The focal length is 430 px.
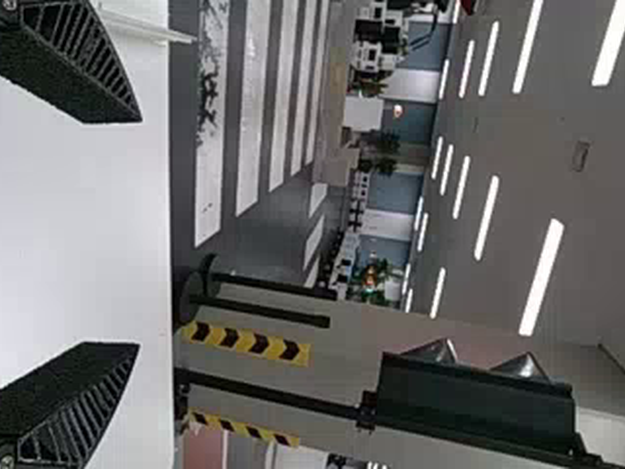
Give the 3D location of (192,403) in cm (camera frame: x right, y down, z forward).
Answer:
(-79.1, 111.2, 274.2)

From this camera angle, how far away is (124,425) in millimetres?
585

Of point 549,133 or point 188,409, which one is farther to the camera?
point 549,133

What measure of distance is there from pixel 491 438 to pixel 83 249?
162.7cm

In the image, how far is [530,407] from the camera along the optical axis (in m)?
1.63

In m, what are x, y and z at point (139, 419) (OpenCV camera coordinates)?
(-0.264, 0.282, 0.630)

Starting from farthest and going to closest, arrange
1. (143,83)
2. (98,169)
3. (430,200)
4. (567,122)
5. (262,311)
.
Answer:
(430,200) > (567,122) > (262,311) > (143,83) > (98,169)

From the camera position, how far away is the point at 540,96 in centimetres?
495.9

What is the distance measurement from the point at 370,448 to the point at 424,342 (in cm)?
73.7

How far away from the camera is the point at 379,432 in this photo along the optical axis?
2583 mm

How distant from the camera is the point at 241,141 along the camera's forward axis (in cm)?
313.3

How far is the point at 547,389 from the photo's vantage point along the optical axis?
1.64 metres

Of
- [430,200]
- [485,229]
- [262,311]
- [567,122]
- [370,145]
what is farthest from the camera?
[370,145]

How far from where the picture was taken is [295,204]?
5.70m

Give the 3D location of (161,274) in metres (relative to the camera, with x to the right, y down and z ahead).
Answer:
(-0.228, 0.060, 0.627)

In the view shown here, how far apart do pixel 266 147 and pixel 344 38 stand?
13.125 feet

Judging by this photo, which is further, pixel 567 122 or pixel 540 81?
pixel 540 81

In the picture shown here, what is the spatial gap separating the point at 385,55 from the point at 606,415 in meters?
8.28

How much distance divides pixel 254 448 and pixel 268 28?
4994 millimetres

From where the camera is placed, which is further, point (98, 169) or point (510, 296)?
point (510, 296)

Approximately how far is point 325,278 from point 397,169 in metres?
6.30

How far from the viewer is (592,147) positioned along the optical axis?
11.605ft

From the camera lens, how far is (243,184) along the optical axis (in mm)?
3327
